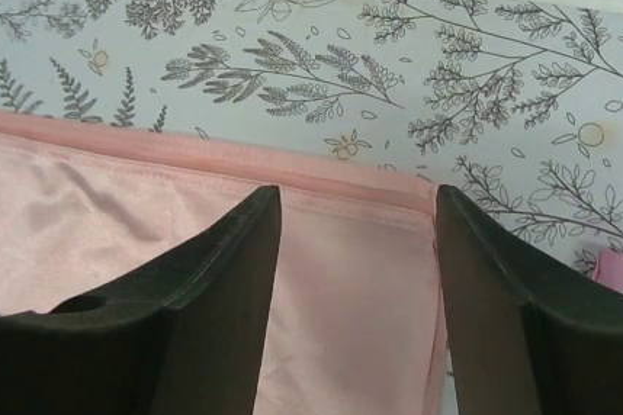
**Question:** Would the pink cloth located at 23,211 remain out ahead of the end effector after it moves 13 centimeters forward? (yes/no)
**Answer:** no

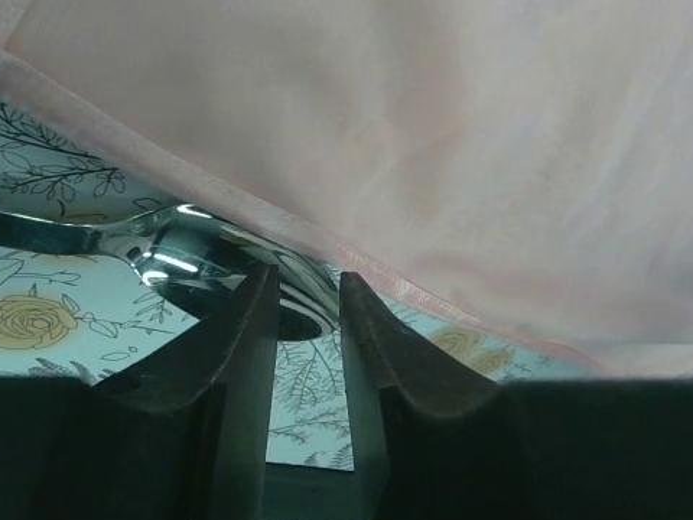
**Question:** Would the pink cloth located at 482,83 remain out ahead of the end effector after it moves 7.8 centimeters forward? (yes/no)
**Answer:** no

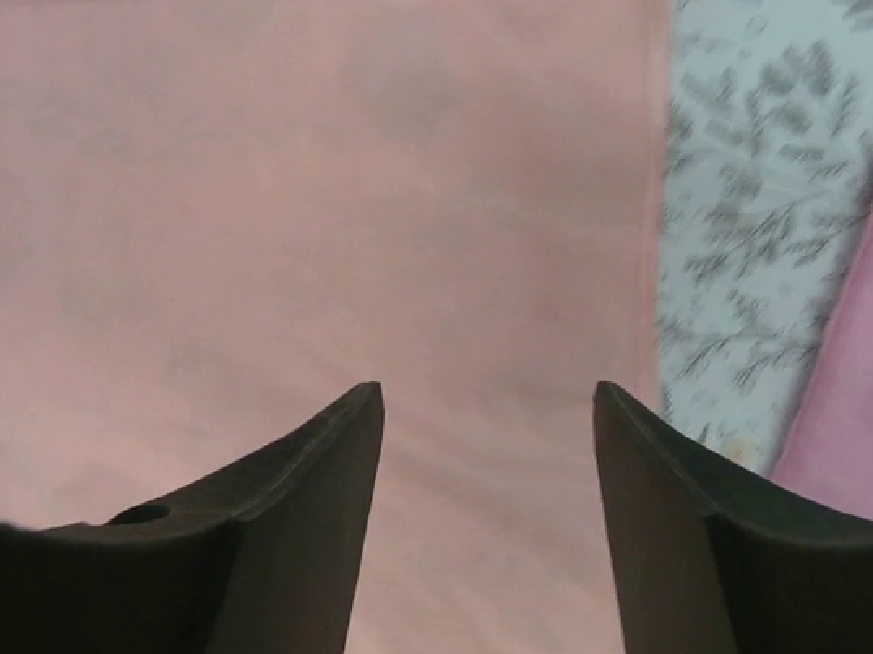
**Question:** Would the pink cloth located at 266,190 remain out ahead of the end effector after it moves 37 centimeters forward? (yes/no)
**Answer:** no

